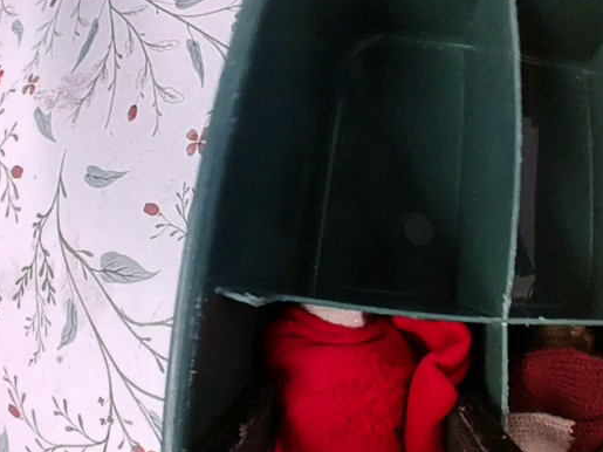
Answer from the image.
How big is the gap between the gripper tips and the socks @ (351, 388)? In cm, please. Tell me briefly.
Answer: Close to 1.6 cm.
